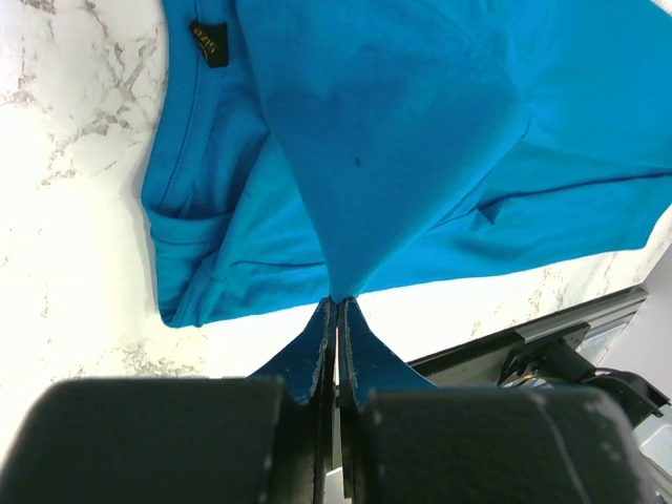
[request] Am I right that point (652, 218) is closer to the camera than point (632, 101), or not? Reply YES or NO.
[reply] NO.
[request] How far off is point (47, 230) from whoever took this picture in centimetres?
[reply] 18.6cm.
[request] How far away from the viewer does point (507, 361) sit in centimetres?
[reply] 56.6cm.
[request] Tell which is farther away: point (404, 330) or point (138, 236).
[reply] Point (404, 330).
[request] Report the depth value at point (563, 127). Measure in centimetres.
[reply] 33.5cm.
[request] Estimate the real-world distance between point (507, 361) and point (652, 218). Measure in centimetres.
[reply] 26.4cm.
